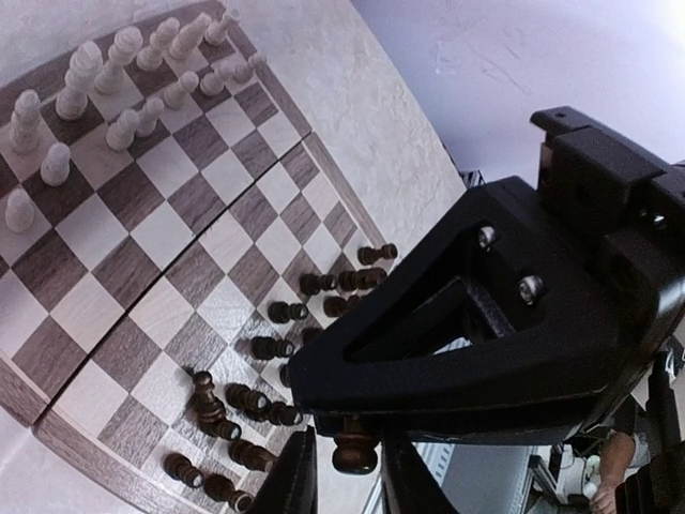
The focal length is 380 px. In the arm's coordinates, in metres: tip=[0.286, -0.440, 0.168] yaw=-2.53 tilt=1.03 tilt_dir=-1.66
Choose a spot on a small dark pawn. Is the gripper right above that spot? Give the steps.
Small dark pawn: pixel (268, 348)
Where the gripper would land: (348, 444)
Error right in the picture ≈ 0.061 m, ignoring height (the point only appears left of the landing spot because of the viewpoint)
Error up in the picture ≈ 0.031 m
Picture right, in the arm's axes = (cos(yaw), sin(yaw)) = (cos(-2.53), sin(-2.53)) = (-0.819, -0.574)
Picture up, in the arm's axes = (-sin(yaw), cos(yaw)) = (0.574, -0.819)
Move = error right · picture right + error up · picture up = 0.061 · (-0.819, -0.574) + 0.031 · (0.574, -0.819) = (-0.032, -0.060) m
Target = tip + move = (0.286, -0.440) + (-0.032, -0.060) = (0.254, -0.500) m
Distance to move = √((-0.032)² + (-0.060)²) = 0.068 m
Lined up (within 0.02 m)? 0.068 ≥ 0.02, so no
